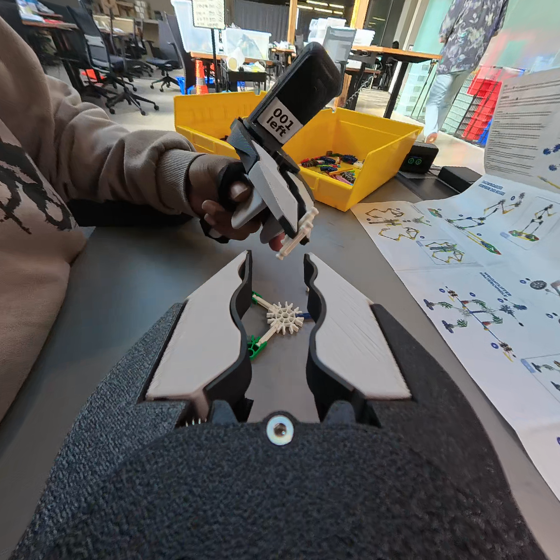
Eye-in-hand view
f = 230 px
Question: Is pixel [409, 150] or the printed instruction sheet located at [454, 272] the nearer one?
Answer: the printed instruction sheet located at [454, 272]

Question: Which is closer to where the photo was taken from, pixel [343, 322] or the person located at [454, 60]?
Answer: pixel [343, 322]

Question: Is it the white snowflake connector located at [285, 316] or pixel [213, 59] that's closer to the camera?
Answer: the white snowflake connector located at [285, 316]

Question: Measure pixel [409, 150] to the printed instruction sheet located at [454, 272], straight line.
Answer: 348 millimetres

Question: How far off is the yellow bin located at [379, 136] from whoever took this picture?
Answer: 551 millimetres

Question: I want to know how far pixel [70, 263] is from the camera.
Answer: 271 millimetres

